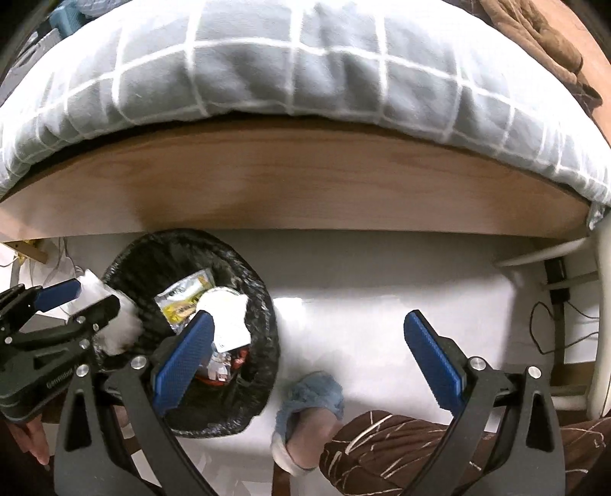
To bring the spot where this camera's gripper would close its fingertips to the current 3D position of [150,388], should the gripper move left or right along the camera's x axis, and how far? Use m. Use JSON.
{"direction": "left", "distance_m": 0.054}

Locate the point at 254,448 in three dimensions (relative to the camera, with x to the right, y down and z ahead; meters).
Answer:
(-0.129, 0.454, 0.382)

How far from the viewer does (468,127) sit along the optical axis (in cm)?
10.6

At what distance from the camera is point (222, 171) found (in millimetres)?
178

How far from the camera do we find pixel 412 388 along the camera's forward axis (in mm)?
462

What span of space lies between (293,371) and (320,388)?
74 millimetres

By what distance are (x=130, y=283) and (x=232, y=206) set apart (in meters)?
0.229

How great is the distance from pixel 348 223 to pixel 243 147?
16.7 cm

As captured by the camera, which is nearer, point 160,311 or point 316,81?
point 316,81

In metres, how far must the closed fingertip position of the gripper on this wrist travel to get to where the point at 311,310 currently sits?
0.380

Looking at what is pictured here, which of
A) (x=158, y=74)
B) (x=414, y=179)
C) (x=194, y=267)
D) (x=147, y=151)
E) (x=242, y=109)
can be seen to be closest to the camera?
(x=158, y=74)

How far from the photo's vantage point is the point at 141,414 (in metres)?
0.039

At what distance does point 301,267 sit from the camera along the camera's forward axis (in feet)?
1.725

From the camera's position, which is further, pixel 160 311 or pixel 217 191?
pixel 160 311

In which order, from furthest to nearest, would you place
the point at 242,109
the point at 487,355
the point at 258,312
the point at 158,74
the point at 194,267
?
the point at 487,355 → the point at 194,267 → the point at 258,312 → the point at 242,109 → the point at 158,74

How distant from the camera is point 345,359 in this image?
471 millimetres

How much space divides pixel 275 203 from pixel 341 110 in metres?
0.141

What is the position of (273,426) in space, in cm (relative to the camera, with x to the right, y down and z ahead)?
(-8.3, 39.2, 40.7)

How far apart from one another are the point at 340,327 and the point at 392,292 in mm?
151

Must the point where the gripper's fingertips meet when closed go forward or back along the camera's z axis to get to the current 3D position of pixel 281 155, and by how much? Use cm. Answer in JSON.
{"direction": "forward", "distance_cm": 3.6}

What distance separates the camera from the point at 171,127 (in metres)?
0.130

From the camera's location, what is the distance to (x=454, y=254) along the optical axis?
22.61 inches

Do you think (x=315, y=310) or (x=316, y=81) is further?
(x=315, y=310)

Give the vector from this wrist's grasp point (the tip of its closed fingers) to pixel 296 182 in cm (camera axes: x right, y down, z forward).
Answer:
(-1.4, -9.5, 7.2)

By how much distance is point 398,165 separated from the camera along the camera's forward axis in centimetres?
17.6

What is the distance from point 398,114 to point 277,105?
6.4cm

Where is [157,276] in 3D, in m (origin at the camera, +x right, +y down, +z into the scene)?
(-0.249, 0.045, 0.321)
